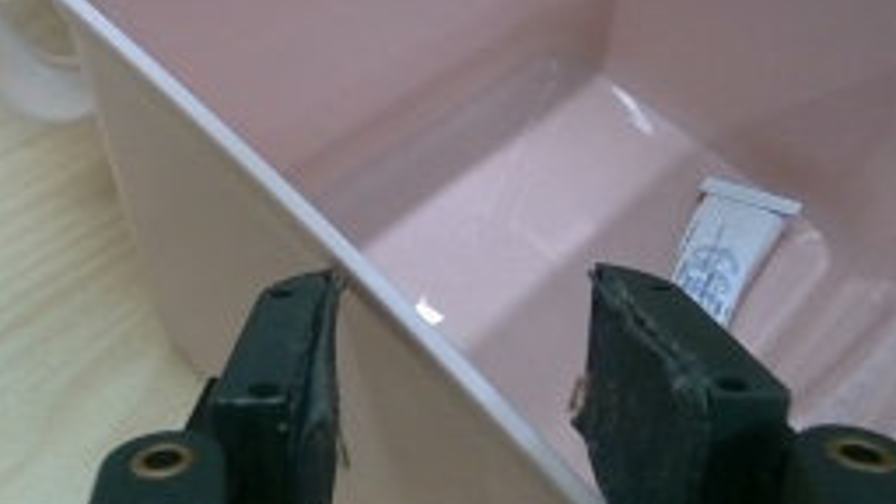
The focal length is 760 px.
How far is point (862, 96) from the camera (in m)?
0.245
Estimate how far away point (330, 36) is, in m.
0.215
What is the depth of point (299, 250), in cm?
10.6
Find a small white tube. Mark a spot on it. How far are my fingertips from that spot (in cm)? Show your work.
Where the fingertips would meet: at (467, 327), depth ≈ 11.4 cm
Small white tube: at (733, 250), depth ≈ 25.9 cm
Ahead = object depth − fingertip depth = 25.9 − 11.4 = 14.5 cm
Right of the fingertips ≈ 10.3 cm
Down from the fingertips ≈ -1.7 cm
Straight-line distance = √(ahead² + right² + down²) = √(14.5² + 10.3² + (-1.7)²) = 17.9 cm
